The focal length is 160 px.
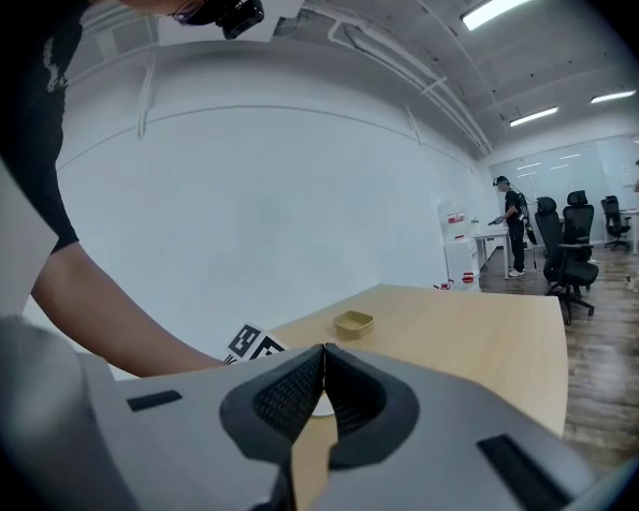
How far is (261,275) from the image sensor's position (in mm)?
763

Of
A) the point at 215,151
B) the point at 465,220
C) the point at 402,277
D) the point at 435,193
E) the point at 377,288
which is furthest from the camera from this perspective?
the point at 435,193

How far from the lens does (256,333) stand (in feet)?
0.794

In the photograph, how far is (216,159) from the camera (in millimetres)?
692

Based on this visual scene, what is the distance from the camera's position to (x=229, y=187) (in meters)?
0.718

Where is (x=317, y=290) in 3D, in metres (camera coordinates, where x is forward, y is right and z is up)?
(0.877, -0.013, -0.192)

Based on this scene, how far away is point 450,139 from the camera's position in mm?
2052

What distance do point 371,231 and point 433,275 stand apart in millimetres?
902

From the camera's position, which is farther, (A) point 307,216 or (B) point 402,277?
(B) point 402,277

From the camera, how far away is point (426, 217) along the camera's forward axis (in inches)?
54.16

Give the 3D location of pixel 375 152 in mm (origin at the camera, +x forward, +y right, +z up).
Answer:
(1142, 438, 829)

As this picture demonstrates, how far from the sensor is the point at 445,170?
1708 mm

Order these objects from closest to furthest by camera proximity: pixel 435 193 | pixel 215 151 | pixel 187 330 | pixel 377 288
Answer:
pixel 187 330 < pixel 215 151 < pixel 377 288 < pixel 435 193

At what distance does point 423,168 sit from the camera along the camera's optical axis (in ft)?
4.746

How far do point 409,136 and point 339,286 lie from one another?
178.3 cm

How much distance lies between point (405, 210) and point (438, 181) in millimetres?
933

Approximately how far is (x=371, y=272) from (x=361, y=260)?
11.4 cm

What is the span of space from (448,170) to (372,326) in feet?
8.250

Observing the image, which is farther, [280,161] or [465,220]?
[465,220]

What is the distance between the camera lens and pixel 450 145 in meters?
1.981

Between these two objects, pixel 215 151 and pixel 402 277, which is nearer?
pixel 215 151

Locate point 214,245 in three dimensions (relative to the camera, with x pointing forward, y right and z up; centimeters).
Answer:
(68.1, -48.7, 5.0)

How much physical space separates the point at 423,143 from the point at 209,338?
2652 mm
